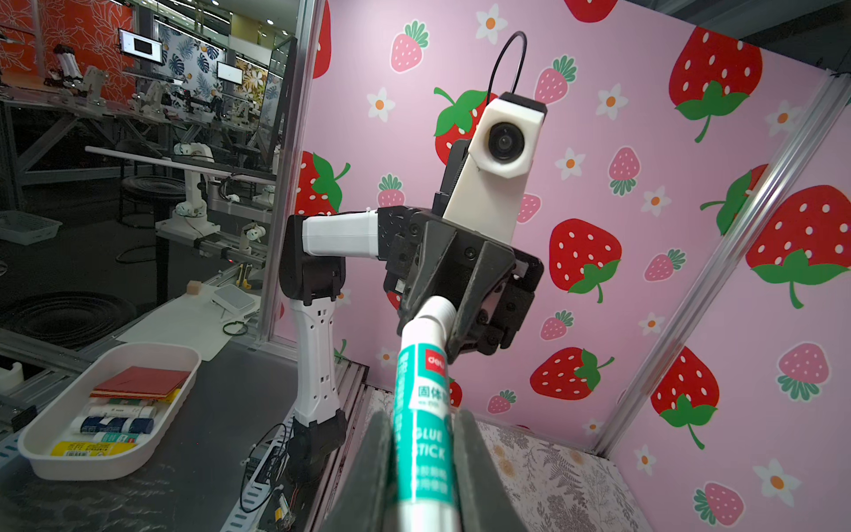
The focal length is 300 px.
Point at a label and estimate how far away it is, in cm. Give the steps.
Position in the image: (421, 416)
Edges: (418, 344), (426, 499)
Size in pixels = √((426 − 418)² + (499 − 344)²) = 155 px
True size ≈ 4.2 cm
Depth = focal length × true size ÷ size in pixels = 300 × 4.2 ÷ 155 = 8.1 cm
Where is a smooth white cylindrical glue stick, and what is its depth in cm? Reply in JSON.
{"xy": [427, 497], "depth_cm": 6.2}
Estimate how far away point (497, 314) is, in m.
0.201
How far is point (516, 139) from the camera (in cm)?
16.9
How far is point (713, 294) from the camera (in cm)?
68.3
